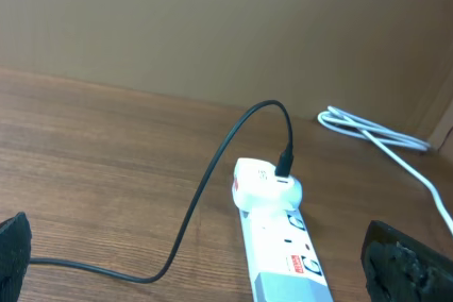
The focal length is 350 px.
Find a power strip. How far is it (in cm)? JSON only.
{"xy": [284, 265], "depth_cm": 29.4}
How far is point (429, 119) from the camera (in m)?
0.65
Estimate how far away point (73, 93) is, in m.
0.55
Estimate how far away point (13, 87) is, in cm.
52.6
